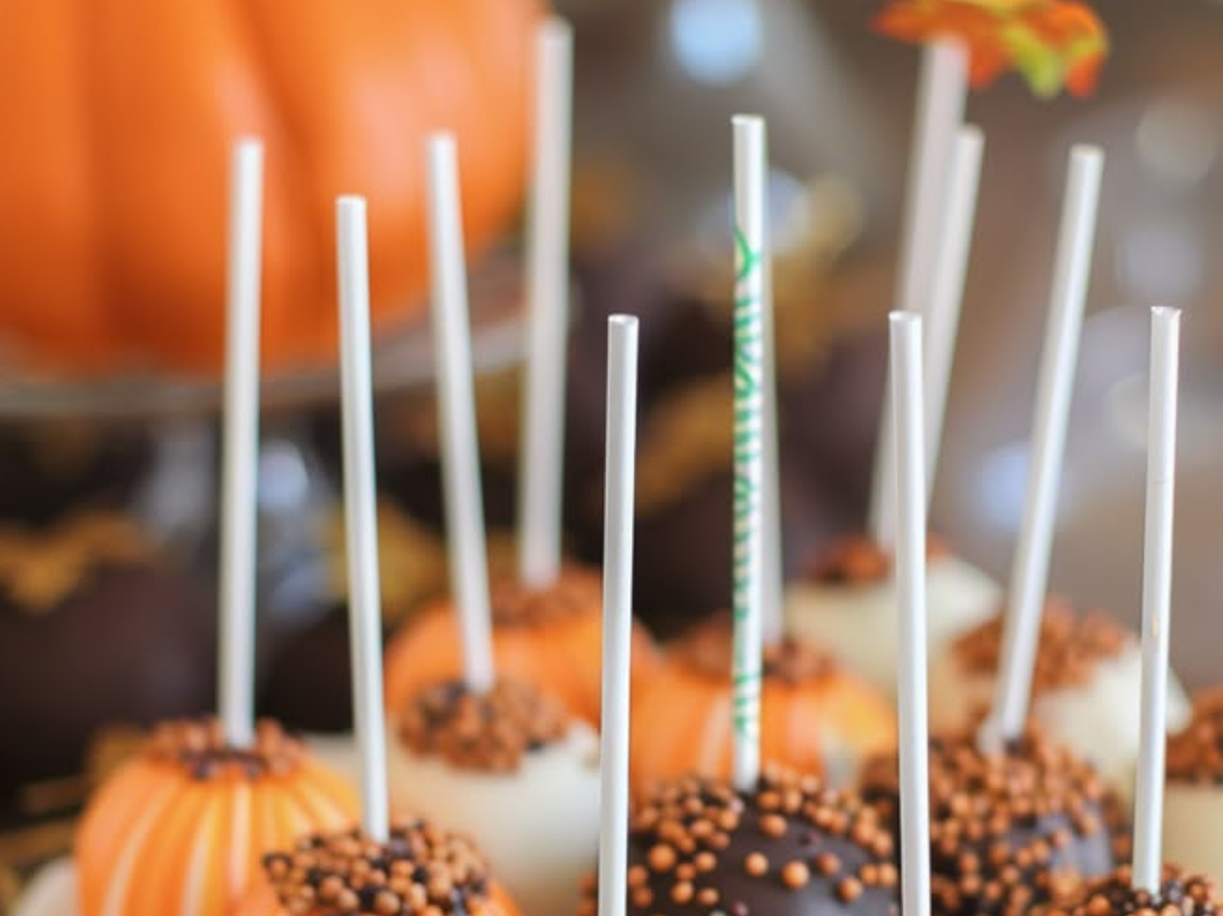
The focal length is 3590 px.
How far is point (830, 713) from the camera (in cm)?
50.5
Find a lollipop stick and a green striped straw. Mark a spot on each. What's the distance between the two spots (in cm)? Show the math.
Lollipop stick: pixel (915, 679), depth ≈ 40.8 cm
Green striped straw: pixel (746, 435), depth ≈ 44.0 cm
Gap across the image ≈ 3.6 cm
Depth gap = 44.0 - 40.8 = 3.2 cm
Straight-line distance = √(gap across the image² + depth gap²) = √(3.6² + 3.2²) = 4.8 cm
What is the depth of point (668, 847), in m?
0.452
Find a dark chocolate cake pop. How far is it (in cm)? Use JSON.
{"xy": [772, 896], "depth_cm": 44.6}
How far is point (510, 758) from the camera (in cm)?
49.1
